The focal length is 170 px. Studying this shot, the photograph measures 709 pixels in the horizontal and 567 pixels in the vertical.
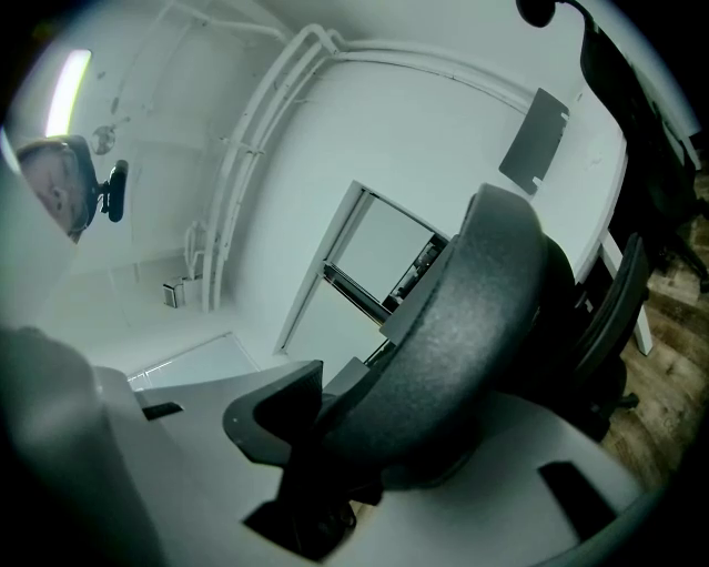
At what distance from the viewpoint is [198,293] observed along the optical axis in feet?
5.92

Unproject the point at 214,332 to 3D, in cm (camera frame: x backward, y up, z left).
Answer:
(-174.0, -63.4, 179.3)

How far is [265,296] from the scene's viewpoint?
5.793ft

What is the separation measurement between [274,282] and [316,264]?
0.55 meters

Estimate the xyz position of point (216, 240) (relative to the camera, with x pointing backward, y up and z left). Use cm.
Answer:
(-152.0, 47.8, 152.8)

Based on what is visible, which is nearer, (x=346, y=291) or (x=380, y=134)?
(x=380, y=134)

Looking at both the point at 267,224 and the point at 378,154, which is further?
the point at 267,224

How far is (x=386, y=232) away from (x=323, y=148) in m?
0.86

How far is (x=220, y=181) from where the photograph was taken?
111.7 cm

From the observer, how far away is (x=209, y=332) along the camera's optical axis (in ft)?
5.55

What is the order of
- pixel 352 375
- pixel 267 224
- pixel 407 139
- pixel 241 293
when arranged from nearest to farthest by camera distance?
pixel 407 139 < pixel 352 375 < pixel 267 224 < pixel 241 293

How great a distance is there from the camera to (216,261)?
1634mm

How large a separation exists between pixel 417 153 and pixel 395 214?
0.45 meters

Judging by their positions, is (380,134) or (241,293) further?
(241,293)

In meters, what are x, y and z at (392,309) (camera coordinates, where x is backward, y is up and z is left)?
(-1.350, -0.210, -0.310)

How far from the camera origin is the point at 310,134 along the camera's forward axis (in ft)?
3.71

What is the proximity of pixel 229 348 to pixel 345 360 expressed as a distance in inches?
57.95

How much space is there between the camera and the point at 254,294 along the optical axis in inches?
73.42

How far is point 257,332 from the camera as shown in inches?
79.12

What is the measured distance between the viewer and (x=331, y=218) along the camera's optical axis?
1.21 m

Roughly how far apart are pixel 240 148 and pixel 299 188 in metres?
0.67

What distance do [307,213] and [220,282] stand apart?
151.6 cm

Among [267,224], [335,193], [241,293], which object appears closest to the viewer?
[335,193]
